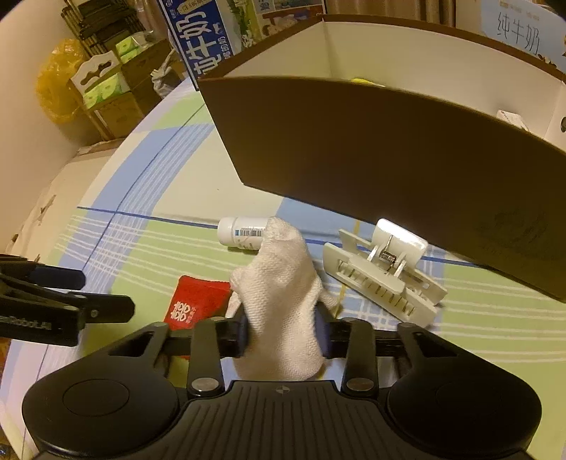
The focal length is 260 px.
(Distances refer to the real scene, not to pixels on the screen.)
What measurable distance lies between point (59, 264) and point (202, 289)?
0.878 ft

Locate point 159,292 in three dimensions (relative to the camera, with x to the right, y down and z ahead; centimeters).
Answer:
(-11.0, 4.2, 21.6)

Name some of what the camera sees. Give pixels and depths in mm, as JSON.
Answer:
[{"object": "brown box", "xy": [371, 156], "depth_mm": 148}]

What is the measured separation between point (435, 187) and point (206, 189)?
22.1 cm

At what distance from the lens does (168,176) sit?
0.993 ft

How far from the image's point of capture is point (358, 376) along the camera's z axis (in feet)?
0.199

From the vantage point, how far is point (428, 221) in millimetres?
165

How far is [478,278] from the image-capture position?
0.163 m

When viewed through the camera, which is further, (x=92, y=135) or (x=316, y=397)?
(x=92, y=135)

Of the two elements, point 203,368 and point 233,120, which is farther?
point 233,120

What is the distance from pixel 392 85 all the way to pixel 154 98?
1043mm

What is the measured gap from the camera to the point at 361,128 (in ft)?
0.443

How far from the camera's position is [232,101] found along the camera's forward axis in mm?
166

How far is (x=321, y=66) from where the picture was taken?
0.304 metres

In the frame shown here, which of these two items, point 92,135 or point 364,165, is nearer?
point 364,165

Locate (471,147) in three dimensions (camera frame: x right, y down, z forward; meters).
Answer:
(0.095, -0.049, 0.102)

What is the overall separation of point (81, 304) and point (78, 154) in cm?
165.8

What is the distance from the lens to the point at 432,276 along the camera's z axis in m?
0.173
